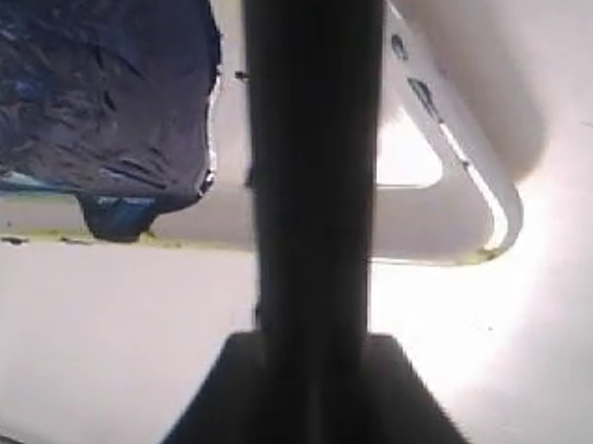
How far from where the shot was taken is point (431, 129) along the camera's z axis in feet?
0.573

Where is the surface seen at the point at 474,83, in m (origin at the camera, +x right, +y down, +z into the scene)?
(0.034, -0.026, 0.173)

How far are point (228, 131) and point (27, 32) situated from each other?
2.05 inches

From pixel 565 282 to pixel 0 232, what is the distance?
195 mm

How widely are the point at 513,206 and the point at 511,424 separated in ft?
0.535

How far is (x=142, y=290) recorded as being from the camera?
35.6cm

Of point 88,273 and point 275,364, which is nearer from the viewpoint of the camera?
point 275,364

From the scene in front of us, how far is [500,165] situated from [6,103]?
0.457ft

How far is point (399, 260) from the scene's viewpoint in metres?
0.222

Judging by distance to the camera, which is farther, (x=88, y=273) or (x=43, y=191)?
(x=88, y=273)

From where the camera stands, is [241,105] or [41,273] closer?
[241,105]

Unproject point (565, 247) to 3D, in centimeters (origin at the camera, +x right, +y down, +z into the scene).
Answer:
(6.2, 0.6, 21.3)

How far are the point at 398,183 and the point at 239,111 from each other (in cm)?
4.0

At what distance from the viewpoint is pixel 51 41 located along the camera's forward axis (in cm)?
21.2

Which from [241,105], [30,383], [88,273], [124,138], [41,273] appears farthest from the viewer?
[30,383]

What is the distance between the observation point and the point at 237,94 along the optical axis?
20.3 cm

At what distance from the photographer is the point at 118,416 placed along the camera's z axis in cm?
59.2

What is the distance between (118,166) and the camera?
258mm

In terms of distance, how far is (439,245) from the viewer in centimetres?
21.2

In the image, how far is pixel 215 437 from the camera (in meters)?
0.086

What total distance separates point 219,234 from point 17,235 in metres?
0.094

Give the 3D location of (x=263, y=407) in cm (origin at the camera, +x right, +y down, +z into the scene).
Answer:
(-0.3, 1.8, 9.1)

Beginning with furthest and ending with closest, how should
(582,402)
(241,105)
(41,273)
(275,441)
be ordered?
(41,273)
(582,402)
(241,105)
(275,441)
